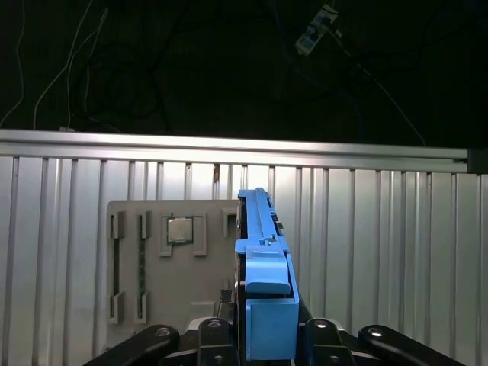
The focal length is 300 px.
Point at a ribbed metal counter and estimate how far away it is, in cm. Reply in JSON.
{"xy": [381, 244], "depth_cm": 44.2}
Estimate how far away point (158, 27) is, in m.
1.24
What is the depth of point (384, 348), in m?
0.10
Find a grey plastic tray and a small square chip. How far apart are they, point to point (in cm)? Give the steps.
Grey plastic tray: at (138, 260), depth ≈ 39.3 cm
Small square chip: at (179, 227), depth ≈ 40.8 cm
Gap in the image plane ≈ 6.5 cm
Depth gap = 40.8 - 39.3 = 1.5 cm
Distance = √(gap in the image plane² + depth gap²) = √(6.5² + 1.5²) = 6.7 cm
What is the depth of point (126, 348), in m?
0.10
